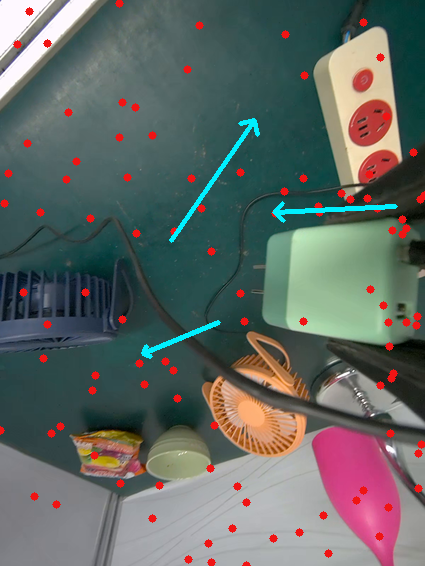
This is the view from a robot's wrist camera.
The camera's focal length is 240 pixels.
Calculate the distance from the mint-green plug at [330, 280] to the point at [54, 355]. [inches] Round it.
17
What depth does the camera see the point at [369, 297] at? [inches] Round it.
3
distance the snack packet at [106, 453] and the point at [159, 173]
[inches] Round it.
20
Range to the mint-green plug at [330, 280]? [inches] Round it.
3
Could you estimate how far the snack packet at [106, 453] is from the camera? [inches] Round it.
18
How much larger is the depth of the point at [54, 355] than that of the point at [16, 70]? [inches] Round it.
7
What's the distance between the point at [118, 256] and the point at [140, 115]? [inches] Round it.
6
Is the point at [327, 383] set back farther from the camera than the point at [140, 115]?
Yes.
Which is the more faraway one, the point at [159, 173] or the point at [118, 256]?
point at [118, 256]
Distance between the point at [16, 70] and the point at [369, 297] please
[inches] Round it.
13
